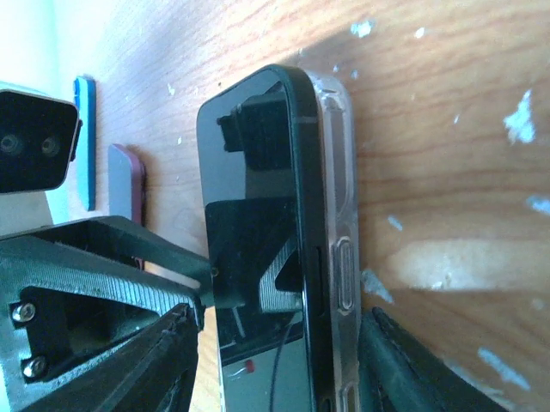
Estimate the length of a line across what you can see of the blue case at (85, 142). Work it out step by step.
Physical size ~ 14.6 cm
Endpoints: (84, 76), (87, 210)
Apparent size = sqrt((87 - 84)**2 + (210 - 76)**2) = 134 px
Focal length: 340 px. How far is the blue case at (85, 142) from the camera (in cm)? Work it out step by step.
Distance = focal length * physical size / apparent size = 340 * 14.6 / 134 = 37.0 cm
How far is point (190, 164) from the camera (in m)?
0.182
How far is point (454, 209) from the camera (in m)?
0.076
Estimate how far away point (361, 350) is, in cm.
9.2
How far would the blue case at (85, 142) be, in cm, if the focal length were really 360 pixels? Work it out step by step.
Distance = focal length * physical size / apparent size = 360 * 14.6 / 134 = 39.2 cm
